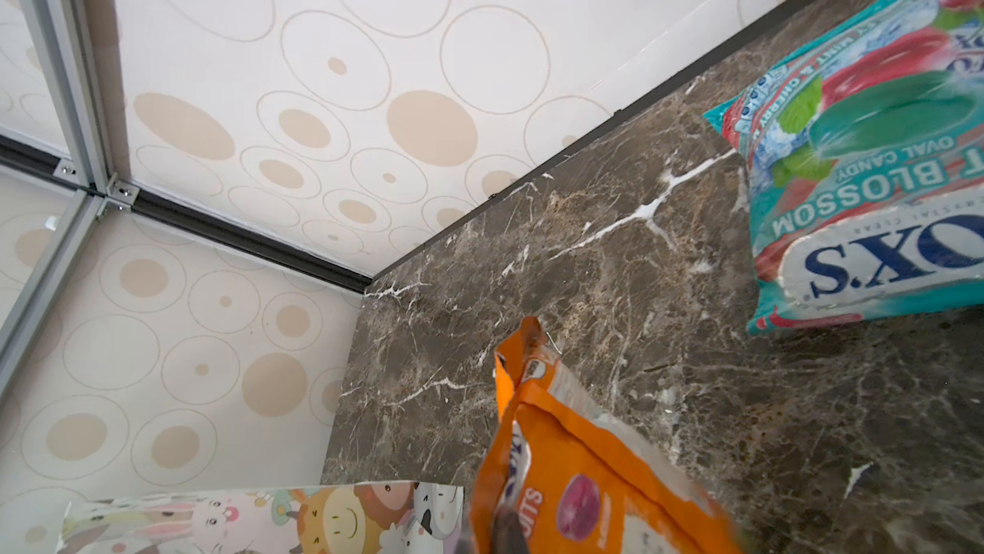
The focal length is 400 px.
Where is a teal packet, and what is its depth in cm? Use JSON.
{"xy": [896, 135], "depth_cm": 16.8}
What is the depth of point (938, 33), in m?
0.17
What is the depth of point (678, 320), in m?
0.26
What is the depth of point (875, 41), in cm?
18.4
